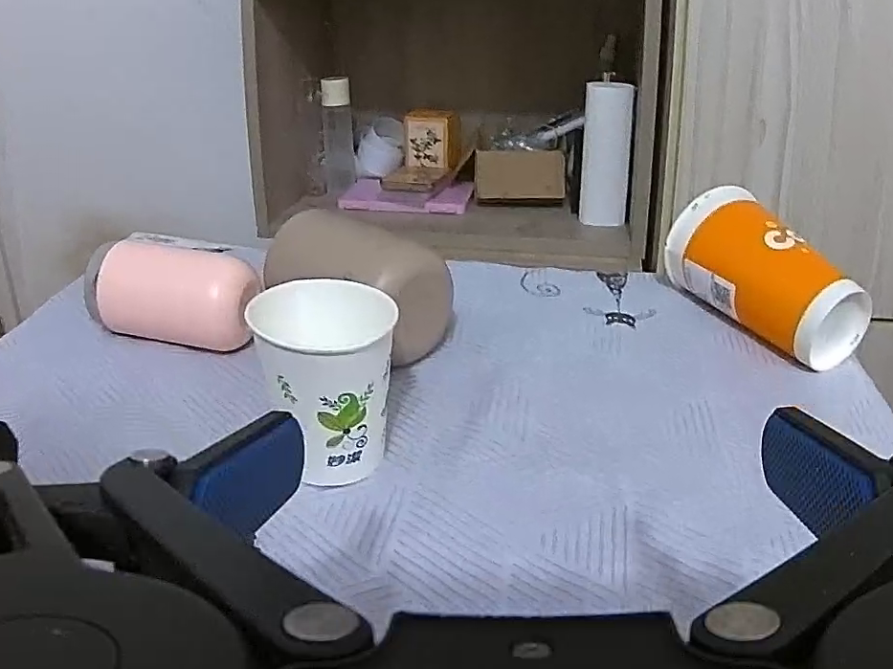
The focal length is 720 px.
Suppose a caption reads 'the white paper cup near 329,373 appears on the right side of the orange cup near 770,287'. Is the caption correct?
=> no
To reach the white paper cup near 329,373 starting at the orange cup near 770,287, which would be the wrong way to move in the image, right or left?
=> right
